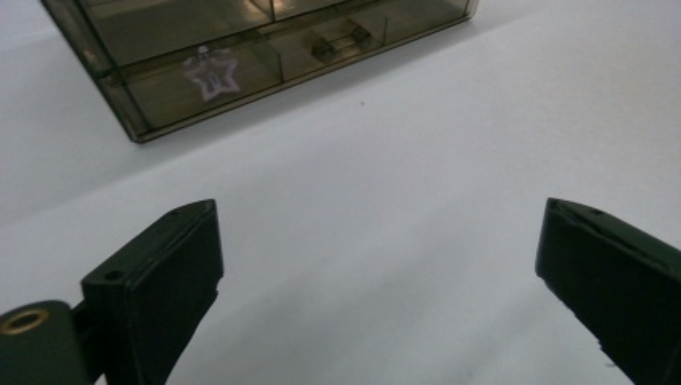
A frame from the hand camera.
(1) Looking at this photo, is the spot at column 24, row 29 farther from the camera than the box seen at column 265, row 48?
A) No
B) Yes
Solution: B) Yes
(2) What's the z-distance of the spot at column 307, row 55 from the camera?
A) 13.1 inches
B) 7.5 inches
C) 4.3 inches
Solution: B) 7.5 inches
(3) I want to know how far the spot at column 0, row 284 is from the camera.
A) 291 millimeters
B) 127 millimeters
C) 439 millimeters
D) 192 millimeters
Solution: B) 127 millimeters
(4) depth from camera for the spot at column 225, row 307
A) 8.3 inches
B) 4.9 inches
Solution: B) 4.9 inches
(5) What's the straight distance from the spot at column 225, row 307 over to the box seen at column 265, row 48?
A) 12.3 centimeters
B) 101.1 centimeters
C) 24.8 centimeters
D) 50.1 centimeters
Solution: A) 12.3 centimeters
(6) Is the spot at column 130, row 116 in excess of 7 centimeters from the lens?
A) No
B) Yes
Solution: B) Yes
